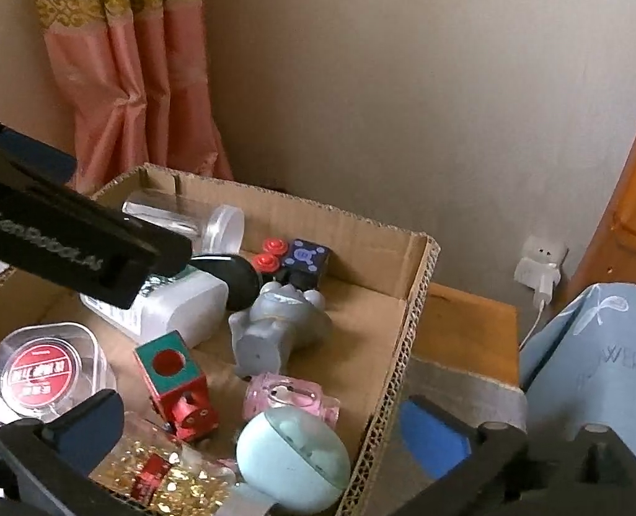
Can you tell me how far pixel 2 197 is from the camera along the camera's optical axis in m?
0.088

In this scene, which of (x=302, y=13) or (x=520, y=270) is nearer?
(x=302, y=13)

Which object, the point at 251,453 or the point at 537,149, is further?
the point at 537,149

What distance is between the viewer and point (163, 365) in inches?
9.02

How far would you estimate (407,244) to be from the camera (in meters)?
0.333

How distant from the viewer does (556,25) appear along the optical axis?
0.594 meters

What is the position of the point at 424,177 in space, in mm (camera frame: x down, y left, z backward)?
(-153, -204, -852)

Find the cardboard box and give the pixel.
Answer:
(410,312)

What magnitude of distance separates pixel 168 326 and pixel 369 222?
160mm

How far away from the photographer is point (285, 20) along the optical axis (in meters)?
0.768

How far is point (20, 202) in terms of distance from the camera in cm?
9.1

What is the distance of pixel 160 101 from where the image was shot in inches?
25.42

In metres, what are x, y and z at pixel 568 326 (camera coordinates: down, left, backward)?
(0.098, -0.392, -0.636)

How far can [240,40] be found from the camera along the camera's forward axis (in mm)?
821

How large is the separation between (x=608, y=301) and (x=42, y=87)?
91.1 centimetres

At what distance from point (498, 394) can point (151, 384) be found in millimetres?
237

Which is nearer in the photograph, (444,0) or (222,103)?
(444,0)

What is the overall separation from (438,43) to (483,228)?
358mm
